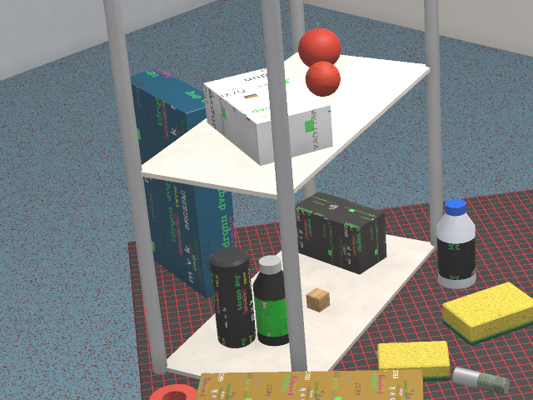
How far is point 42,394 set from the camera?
131.41 inches

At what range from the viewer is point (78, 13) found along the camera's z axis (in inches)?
217.97

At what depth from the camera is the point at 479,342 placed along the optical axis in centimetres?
184.3

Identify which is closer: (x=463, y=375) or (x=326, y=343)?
(x=463, y=375)

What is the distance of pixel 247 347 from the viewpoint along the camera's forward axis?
1.87 meters

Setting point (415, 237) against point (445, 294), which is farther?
point (415, 237)

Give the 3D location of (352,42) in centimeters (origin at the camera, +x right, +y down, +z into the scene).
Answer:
(34.4, -62.9, 543.7)

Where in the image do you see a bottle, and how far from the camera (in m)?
(455, 247), 1.949 m

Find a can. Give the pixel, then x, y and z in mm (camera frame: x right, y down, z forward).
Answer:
(232, 297), at (-45, 130, 1829)

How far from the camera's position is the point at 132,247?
2173 mm

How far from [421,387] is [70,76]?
3.87 meters

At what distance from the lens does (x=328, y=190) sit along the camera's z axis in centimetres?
424.0

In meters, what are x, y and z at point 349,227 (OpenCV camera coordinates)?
(0.122, 0.040, 2.001)

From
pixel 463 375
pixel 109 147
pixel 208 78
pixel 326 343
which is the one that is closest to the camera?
pixel 463 375

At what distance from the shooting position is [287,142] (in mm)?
1579

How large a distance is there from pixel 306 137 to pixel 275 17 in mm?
242

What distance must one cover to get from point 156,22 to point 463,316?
4163 mm

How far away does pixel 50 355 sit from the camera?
3.50 m

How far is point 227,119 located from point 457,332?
0.43 metres
